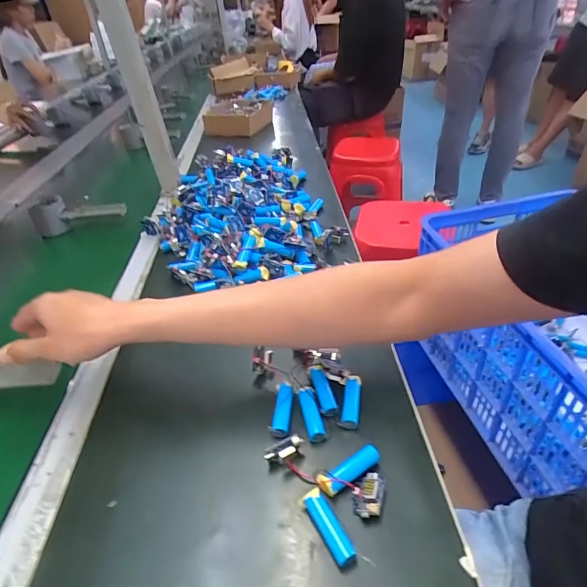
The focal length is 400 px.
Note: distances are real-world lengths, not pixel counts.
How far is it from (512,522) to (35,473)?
1.604 ft

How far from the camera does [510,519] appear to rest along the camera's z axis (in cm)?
45.2

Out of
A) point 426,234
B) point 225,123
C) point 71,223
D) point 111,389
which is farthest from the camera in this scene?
point 225,123

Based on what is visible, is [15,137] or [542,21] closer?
[15,137]

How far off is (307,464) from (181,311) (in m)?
0.173

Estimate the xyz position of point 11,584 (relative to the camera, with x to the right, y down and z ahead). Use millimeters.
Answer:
(-197, 203, 279)

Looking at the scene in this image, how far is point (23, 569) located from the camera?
0.938 feet

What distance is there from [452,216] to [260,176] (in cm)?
42.4

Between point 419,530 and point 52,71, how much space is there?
100.33 inches

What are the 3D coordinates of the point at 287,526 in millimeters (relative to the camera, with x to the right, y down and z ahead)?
(-4, 173, 296)

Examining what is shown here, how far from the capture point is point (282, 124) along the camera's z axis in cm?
105.9

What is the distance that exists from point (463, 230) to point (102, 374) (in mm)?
760

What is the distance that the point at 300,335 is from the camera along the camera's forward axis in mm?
351

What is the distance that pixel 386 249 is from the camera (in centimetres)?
109.6

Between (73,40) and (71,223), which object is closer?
(71,223)

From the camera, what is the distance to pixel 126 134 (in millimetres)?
1010

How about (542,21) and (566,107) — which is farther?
(566,107)

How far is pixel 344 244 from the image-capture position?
584 mm

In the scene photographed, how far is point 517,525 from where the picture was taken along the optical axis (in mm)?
442

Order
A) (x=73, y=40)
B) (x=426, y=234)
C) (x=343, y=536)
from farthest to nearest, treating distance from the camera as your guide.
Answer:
(x=73, y=40)
(x=426, y=234)
(x=343, y=536)

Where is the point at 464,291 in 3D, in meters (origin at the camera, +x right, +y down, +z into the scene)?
(0.129, -0.001, 0.301)

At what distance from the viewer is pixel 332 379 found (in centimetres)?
38.9

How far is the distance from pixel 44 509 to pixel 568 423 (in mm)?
620
